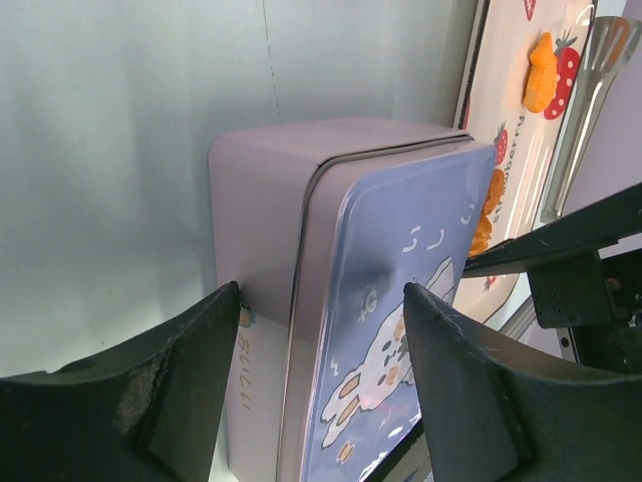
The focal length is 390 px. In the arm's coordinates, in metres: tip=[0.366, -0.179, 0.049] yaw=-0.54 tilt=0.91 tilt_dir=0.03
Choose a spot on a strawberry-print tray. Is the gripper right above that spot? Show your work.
Strawberry-print tray: at (494, 114)
Where the gripper would land: (319, 290)
Gap right in the image: about 0.244 m
Gap up in the image: about 0.038 m
Image right, in the arm's axes = (cos(yaw), sin(yaw)) = (cos(-0.54), sin(-0.54)) = (0.858, -0.514)
Image up, in the arm's axes = (-sin(yaw), cos(yaw)) = (0.514, 0.858)
Move = gap right * image right + gap up * image up = 0.244 * (0.858, -0.514) + 0.038 * (0.514, 0.858) = (0.229, -0.093) m
Goal = tip + move = (0.366, -0.179) + (0.229, -0.093) = (0.595, -0.272) m
Length of the move = sqrt(0.229^2 + (-0.093)^2) = 0.247 m
Lined up (within 0.02 m)? 0.247 >= 0.02, so no
